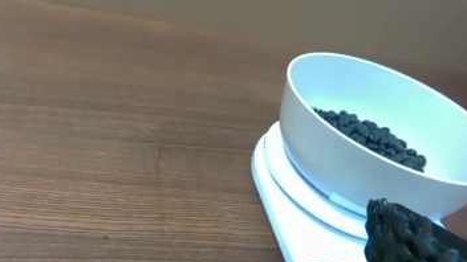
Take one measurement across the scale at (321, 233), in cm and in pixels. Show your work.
Actual size: about 5.3 cm
Edges: (274, 235), (344, 208)
Size in pixels = sqrt((344 - 274)^2 + (235 - 208)^2) = 75 px
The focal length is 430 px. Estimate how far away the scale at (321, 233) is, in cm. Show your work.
Depth = focal length * actual size / size in pixels = 430 * 5.3 / 75 = 30.4 cm
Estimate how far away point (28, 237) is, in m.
0.277
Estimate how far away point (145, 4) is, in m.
0.618
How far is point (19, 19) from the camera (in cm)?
52.9
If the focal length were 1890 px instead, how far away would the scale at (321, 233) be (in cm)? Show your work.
Depth = focal length * actual size / size in pixels = 1890 * 5.3 / 75 = 133.6 cm
